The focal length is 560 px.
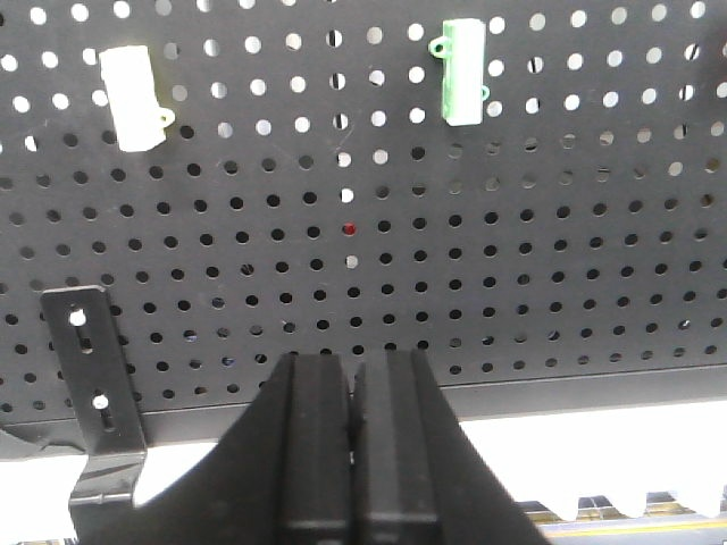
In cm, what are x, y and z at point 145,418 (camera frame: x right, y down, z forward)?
(-10.6, 8.9, 29.0)

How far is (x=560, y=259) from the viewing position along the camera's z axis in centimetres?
26.6

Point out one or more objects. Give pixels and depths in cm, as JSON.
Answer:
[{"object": "green switch", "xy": [462, 70], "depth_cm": 21.3}, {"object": "white switch", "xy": [132, 97], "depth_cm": 21.3}]

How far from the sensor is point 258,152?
0.786 ft

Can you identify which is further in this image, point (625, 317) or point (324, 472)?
point (625, 317)

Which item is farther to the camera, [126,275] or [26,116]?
[126,275]

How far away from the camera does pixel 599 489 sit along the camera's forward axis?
27.8 centimetres

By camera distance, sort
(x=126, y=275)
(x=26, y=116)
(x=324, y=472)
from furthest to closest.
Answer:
(x=126, y=275)
(x=26, y=116)
(x=324, y=472)

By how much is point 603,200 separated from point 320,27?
147 mm

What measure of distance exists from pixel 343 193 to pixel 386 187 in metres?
0.02

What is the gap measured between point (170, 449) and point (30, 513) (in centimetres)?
7.3

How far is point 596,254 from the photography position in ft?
0.87

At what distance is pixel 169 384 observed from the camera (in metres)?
0.28

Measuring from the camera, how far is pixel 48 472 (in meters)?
0.29

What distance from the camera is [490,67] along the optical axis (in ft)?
0.76

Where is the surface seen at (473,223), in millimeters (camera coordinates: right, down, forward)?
(56, -11, 258)

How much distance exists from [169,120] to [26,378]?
0.15 metres

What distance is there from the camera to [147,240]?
0.25 meters
